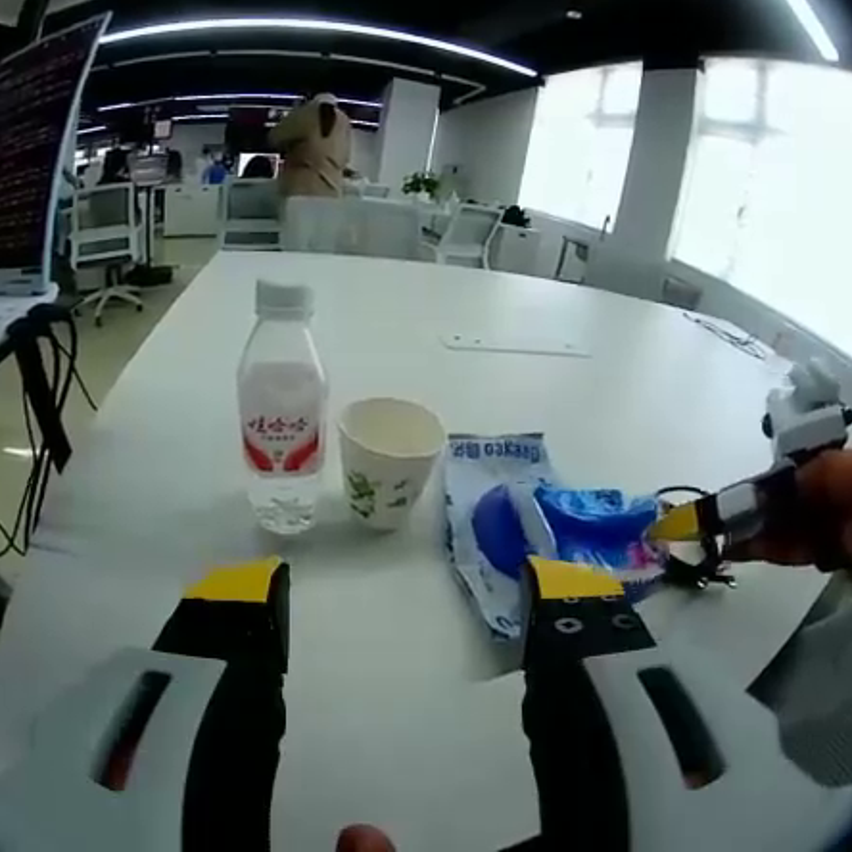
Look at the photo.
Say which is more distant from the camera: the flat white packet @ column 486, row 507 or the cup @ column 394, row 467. the flat white packet
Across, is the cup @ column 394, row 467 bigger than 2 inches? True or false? true
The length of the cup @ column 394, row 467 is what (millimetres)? roughly 97 millimetres
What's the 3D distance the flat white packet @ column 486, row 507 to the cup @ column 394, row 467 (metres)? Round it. roughly 0.10 metres
